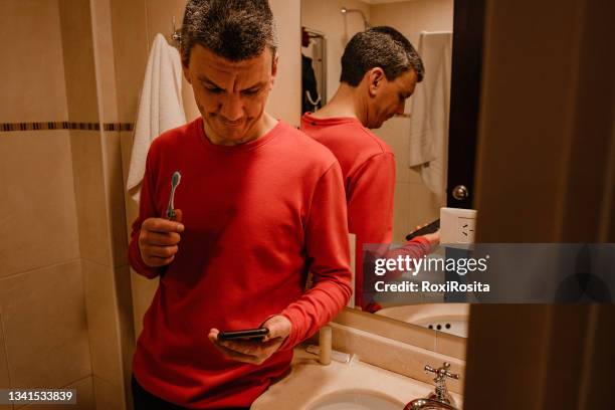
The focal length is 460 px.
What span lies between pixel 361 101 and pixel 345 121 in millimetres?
61

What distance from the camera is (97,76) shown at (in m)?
1.41

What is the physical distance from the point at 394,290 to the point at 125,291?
0.92 metres

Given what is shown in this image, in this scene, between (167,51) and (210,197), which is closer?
(210,197)

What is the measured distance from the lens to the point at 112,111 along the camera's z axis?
1.46 meters

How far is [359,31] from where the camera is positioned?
1.09 metres

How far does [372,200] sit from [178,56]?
701 mm

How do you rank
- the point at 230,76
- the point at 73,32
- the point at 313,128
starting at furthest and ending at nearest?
the point at 73,32, the point at 313,128, the point at 230,76

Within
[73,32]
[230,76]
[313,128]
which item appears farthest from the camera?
[73,32]

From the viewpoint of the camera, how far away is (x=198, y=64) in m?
0.97

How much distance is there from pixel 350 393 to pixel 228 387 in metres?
0.29

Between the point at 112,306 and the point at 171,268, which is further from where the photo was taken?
the point at 112,306

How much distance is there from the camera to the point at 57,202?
1.54 m

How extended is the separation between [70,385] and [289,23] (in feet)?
4.74

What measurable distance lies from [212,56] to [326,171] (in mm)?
336

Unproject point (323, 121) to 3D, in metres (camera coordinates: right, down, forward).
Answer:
(0.04, -0.22, 1.19)

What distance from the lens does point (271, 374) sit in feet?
3.59

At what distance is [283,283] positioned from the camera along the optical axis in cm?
106

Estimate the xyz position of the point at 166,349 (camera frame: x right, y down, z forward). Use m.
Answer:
(-0.33, 0.34, 1.09)

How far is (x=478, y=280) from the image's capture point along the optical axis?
0.20 metres

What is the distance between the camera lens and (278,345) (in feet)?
3.07

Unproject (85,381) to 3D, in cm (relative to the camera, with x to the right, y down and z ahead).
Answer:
(-81, 65, 169)

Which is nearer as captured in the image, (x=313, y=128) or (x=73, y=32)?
(x=313, y=128)
